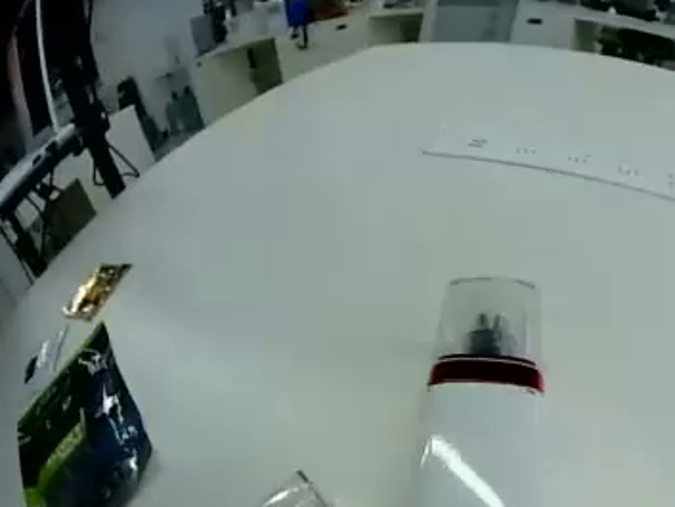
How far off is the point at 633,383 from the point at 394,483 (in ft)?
0.35

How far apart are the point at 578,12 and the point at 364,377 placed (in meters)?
2.31

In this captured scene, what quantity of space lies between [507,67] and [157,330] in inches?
23.05

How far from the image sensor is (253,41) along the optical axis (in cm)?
288.4

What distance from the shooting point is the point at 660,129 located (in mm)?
317

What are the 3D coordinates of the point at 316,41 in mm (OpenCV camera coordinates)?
(-251, -1442, 2498)

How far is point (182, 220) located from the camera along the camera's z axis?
368 millimetres

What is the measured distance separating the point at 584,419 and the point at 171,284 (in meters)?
0.28

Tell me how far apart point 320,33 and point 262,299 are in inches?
105.42

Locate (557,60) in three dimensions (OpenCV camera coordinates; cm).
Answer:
(34.5, -36.9, 58.8)

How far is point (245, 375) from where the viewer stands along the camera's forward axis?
19.4 cm

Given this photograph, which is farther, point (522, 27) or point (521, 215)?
point (522, 27)

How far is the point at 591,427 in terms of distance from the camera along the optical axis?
4.69 inches

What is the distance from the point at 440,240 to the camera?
23.3 centimetres

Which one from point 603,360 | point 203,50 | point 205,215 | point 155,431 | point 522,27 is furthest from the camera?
point 203,50

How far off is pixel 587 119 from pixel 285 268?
333 millimetres

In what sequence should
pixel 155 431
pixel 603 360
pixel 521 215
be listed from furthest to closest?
pixel 521 215
pixel 155 431
pixel 603 360

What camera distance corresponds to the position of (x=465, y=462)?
8.7 cm

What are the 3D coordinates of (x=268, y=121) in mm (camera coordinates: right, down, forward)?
(-106, -186, 548)

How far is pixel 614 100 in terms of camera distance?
1.300 ft

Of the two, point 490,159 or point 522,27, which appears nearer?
point 490,159

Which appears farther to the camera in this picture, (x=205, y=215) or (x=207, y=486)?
(x=205, y=215)

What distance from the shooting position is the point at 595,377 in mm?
135
